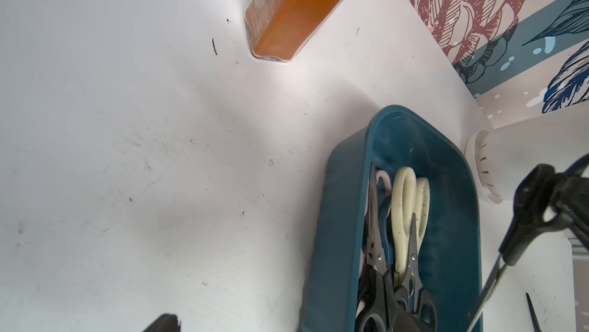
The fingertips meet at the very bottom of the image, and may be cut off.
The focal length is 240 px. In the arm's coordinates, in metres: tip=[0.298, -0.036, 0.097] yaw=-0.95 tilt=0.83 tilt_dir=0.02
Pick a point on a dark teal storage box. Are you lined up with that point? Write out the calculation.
Dark teal storage box: pixel (398, 142)
Going straight down, the gripper lands at: (222, 285)
Gap right in the image ≈ 0.159 m
Gap up in the image ≈ 0.117 m
Image right, in the arm's axes = (cos(yaw), sin(yaw)) = (cos(-0.95), sin(-0.95)) = (0.582, -0.813)
Image up, in the arm's axes = (-sin(yaw), cos(yaw)) = (0.813, 0.582)
Move = gap right × image right + gap up × image up = 0.159 × (0.582, -0.813) + 0.117 × (0.813, 0.582) = (0.188, -0.061) m
Target = tip + move = (0.298, -0.036) + (0.188, -0.061) = (0.486, -0.097) m
Distance to move = √(0.188² + (-0.061)²) = 0.198 m
Lined up (within 0.02 m)? 0.198 ≥ 0.02, so no
